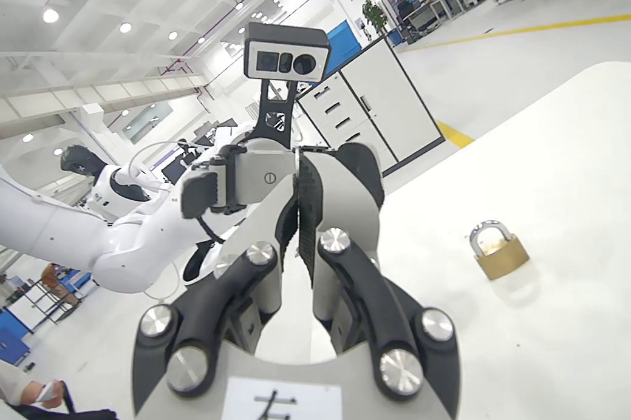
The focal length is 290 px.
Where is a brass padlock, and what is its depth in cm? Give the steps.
Location: (501, 257)
Edges: (476, 260), (515, 235)
Size in the image = √((515 − 476)² + (260 − 235)²) = 46 px
Physical size ≈ 4.3 cm
Distance from the camera = focal length × physical size ÷ size in the image = 290 × 4.3 ÷ 46 = 27.1 cm
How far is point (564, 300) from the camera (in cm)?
23.3
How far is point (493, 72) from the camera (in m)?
2.669
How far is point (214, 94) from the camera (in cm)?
596.7
